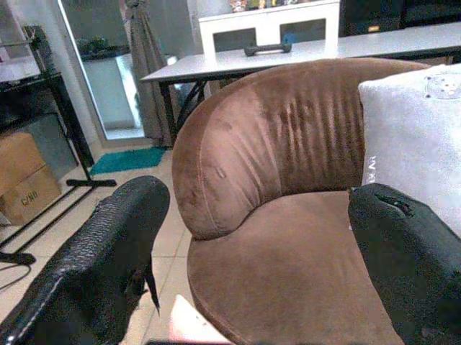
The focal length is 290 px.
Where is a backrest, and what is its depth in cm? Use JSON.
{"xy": [279, 134], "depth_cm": 84.5}
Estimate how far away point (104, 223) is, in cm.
6.8
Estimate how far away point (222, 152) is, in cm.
74.8
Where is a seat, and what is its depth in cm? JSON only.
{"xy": [268, 154], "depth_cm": 84.3}
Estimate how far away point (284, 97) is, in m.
0.848
